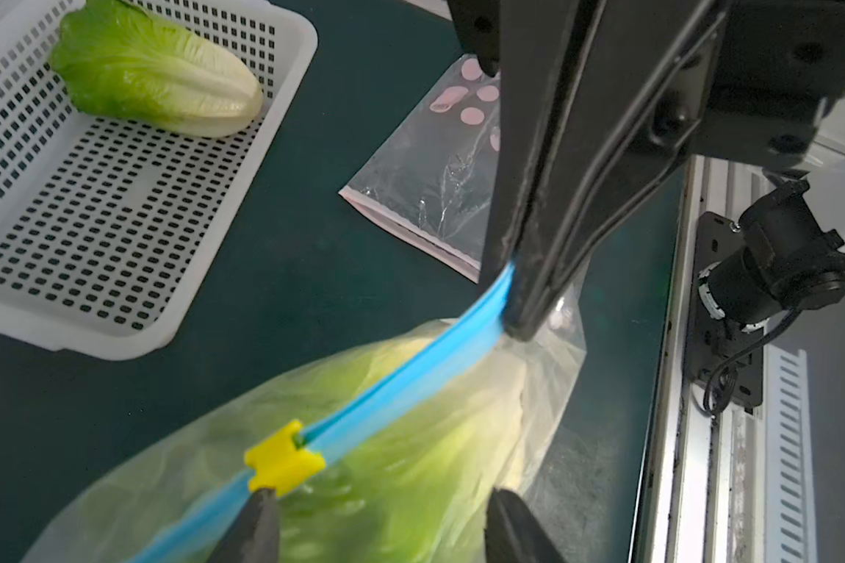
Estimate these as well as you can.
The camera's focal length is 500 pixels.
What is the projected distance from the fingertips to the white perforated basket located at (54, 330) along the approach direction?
Roughly 194 mm ahead of the tips.
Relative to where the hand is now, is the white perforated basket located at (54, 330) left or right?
Left, judging by the image.
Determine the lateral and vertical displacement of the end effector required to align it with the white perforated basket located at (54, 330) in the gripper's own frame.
You'd move 211 mm to the left and 104 mm down.
